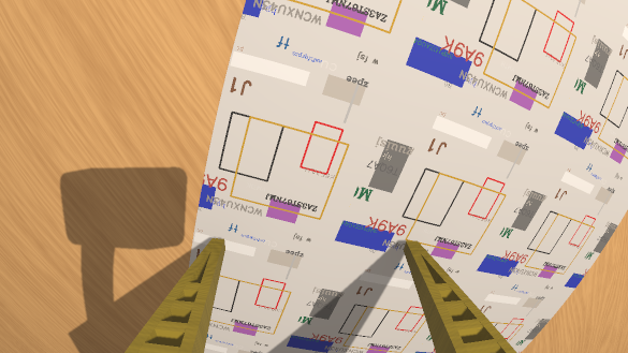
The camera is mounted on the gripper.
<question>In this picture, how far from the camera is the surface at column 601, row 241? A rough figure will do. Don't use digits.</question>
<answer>One hundred fifty millimetres.</answer>
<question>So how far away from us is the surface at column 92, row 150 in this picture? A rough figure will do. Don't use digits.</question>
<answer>One hundred seventeen millimetres.</answer>
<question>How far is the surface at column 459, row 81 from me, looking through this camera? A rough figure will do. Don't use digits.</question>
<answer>One hundred twelve millimetres.</answer>
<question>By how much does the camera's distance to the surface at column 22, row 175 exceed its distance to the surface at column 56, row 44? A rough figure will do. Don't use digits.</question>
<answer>Twenty-one millimetres.</answer>
